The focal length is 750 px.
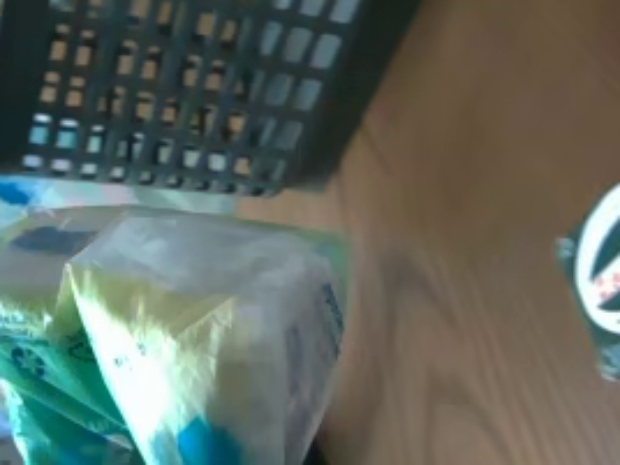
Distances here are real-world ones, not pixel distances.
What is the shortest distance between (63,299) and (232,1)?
1.429 feet

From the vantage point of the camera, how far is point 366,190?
1.820 ft

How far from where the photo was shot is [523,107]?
1.302ft

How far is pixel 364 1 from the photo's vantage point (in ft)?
1.696

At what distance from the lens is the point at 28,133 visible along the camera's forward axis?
0.517 meters

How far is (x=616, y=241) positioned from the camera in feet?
0.937

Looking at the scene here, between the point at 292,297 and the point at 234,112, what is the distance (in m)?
0.485

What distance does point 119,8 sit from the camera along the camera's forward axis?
1.541ft

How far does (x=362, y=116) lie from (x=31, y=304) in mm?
516

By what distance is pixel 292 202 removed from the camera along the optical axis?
0.699m

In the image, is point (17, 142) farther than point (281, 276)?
Yes

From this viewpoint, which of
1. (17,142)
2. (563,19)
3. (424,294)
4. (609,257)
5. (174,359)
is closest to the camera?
(174,359)

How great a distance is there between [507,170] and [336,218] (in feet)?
0.699

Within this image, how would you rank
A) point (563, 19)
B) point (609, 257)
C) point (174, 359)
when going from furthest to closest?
point (563, 19), point (609, 257), point (174, 359)

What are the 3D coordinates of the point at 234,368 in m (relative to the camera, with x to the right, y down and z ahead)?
(-0.007, 0.013, 0.071)

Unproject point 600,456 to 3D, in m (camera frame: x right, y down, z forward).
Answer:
(0.109, 0.085, 0.303)

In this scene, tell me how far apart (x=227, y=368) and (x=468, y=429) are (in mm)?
334

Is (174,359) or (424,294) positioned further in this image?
(424,294)

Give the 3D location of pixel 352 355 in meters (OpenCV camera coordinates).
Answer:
(0.027, 0.083, 0.519)

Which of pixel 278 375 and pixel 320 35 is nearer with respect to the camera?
pixel 278 375

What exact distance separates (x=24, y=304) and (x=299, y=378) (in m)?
0.034

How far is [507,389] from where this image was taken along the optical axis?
36.2 centimetres

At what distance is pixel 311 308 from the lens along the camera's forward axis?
0.257ft
